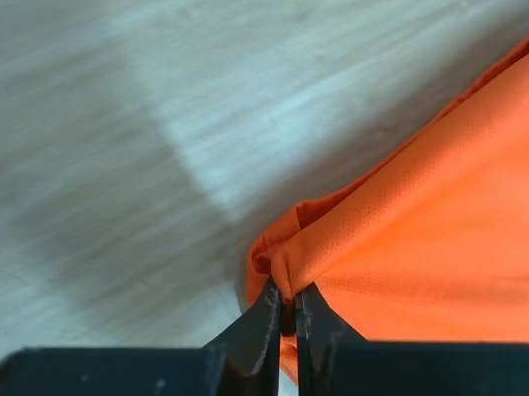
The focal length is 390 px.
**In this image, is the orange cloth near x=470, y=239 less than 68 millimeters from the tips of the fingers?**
No.

